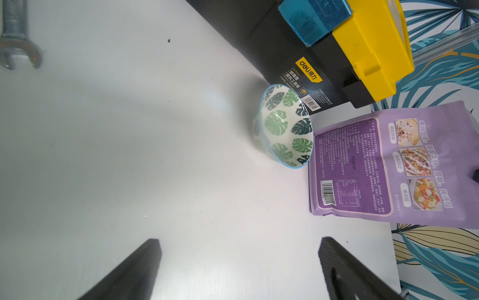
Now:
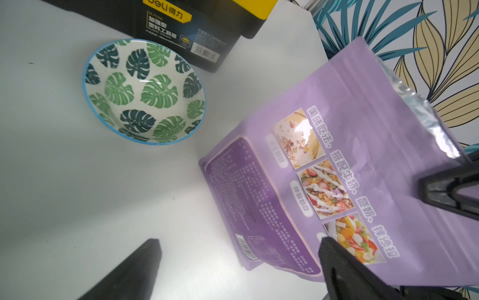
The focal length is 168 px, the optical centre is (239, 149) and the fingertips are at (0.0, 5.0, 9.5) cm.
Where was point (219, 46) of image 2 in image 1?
[325, 103]
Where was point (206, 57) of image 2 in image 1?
[309, 105]
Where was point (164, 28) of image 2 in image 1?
[294, 80]
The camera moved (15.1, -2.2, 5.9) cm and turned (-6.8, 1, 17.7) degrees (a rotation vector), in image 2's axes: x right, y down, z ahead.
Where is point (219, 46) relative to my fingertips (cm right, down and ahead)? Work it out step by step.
Match in image 1: (325, 103)
Lens distortion: small
Corrected for the turn = (325, 103) rotated by (6.8, -1, -17.7) degrees = (304, 56)
Shift in x = 304 - 219 = 85 px
Pixels from centre = 304 - 239 = 65 px
Depth = (focal length * move right - pixels from centre * move ahead) / shift = (168 * 15.1 - 65 * 5.9) / 85 = (2536.8 - 383.5) / 85 = 2153.3 / 85 = 25.3 cm
Right of the camera ≈ -2.9 cm
Down from the camera ≈ -14.4 cm
From the fingertips = (right, down, depth) - fingertips = (-2.9, -14.4, 25.3) - (0.0, 5.0, 9.5) = (-2.9, -19.4, 15.8) cm
Between the fingers? no
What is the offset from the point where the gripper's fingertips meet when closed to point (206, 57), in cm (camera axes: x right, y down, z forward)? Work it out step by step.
Match in image 1: (309, 105)
Lens distortion: small
Corrected for the turn = (309, 105) rotated by (6.8, -1, -17.7) degrees = (288, 64)
Shift in x = 288 - 206 = 82 px
Pixels from centre = 288 - 239 = 49 px
Depth = (focal length * move right - pixels from centre * move ahead) / shift = (168 * 15.1 - 49 * 5.9) / 82 = (2536.8 - 289.1) / 82 = 2247.7 / 82 = 27.4 cm
Right of the camera ≈ -5.4 cm
Down from the camera ≈ -14.1 cm
From the fingertips = (right, down, depth) - fingertips = (-5.4, -14.1, 27.4) - (0.0, 5.0, 9.5) = (-5.4, -19.1, 17.9) cm
Between the fingers? no
